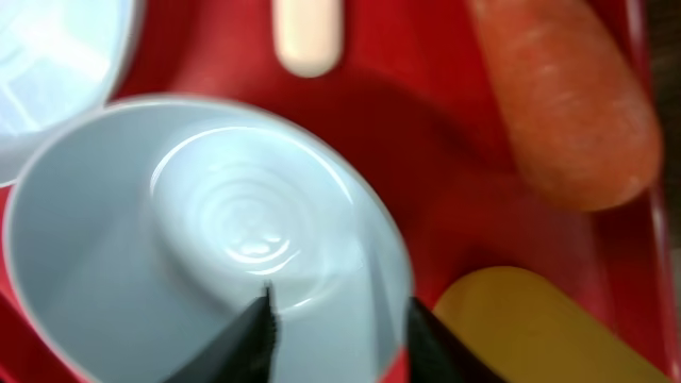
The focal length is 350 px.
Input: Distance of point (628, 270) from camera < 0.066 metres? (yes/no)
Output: No.
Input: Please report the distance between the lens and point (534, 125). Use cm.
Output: Approx. 10.3 centimetres.
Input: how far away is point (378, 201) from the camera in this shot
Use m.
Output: Approx. 0.139 metres.
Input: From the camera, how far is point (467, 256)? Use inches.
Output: Approx. 5.9 inches.
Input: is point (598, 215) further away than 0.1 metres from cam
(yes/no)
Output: Yes.
